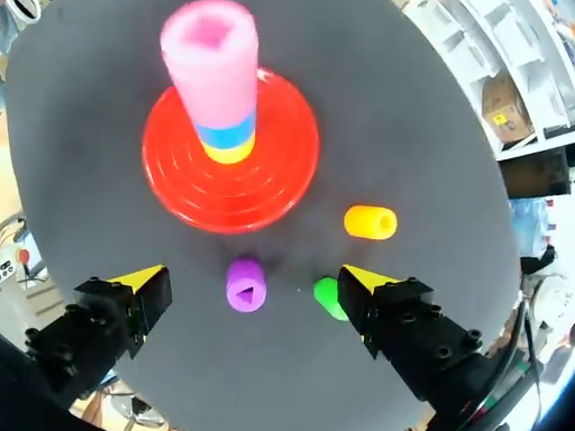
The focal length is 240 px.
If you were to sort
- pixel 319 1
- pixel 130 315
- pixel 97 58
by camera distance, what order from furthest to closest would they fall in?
1. pixel 319 1
2. pixel 97 58
3. pixel 130 315

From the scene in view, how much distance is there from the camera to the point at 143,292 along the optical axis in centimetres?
7.4

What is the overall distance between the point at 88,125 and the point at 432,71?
0.488 meters

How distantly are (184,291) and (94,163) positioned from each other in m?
0.174

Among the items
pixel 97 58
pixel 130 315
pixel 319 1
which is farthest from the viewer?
pixel 319 1

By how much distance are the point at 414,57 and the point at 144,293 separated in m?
0.408

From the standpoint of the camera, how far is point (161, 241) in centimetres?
21.4

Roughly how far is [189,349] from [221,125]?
0.795ft

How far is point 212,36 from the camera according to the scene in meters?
0.061

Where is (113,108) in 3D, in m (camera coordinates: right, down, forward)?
(-0.196, -0.117, 0.196)

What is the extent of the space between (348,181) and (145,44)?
0.978 feet

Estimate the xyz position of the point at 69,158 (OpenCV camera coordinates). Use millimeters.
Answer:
(-258, -59, 187)

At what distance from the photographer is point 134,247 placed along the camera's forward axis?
0.685ft

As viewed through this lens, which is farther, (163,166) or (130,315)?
(163,166)

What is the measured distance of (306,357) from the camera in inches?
9.73

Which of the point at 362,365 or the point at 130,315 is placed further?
the point at 362,365

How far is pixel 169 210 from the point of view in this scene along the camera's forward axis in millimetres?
215

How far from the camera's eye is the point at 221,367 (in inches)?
9.06

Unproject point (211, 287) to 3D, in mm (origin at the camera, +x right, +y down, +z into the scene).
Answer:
(-75, 75, 225)

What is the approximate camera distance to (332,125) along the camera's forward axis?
0.241m

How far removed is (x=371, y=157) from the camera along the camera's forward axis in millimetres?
251

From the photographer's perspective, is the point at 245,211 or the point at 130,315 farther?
the point at 245,211

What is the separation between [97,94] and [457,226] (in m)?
0.511
